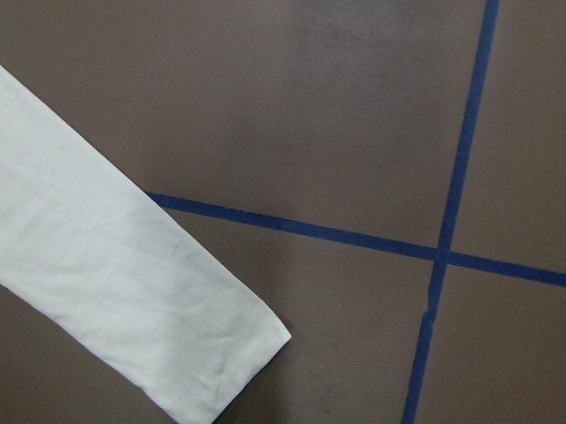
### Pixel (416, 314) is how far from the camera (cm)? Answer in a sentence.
Relative to the camera, pixel (416, 314) sits at a depth of 32.2 cm.

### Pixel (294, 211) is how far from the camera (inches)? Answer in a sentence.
Along the camera's viewing axis, pixel (294, 211) is 12.8 in out.

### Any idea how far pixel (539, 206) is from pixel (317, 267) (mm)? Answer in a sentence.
Pixel (539, 206) and pixel (317, 267) sit about 178 mm from each other.

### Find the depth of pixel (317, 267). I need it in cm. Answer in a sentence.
Pixel (317, 267) has a depth from the camera of 32.7 cm.

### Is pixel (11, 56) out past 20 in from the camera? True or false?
False.

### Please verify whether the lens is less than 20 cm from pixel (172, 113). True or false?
False.

